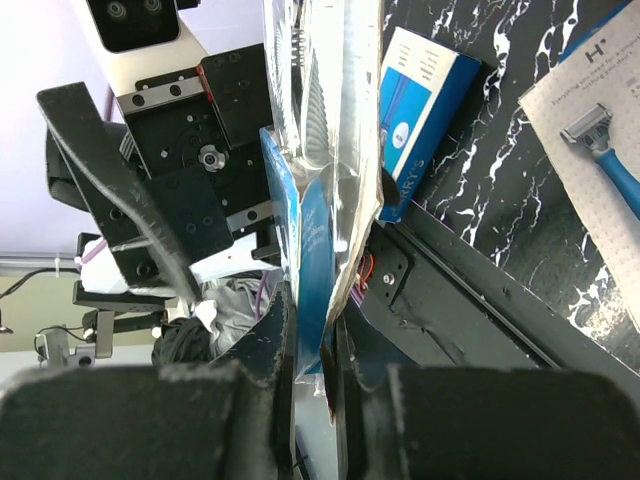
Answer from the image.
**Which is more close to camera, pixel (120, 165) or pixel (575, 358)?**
pixel (120, 165)

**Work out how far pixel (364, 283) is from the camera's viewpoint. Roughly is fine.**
It's roughly 0.51 m from the lens.

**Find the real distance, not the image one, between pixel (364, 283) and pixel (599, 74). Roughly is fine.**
Estimated: 0.33 m.

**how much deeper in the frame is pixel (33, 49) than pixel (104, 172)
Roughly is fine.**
Roughly 0.36 m.

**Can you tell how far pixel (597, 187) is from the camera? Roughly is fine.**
Looks like 0.25 m.

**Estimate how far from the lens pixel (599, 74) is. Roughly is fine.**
That's 0.25 m.

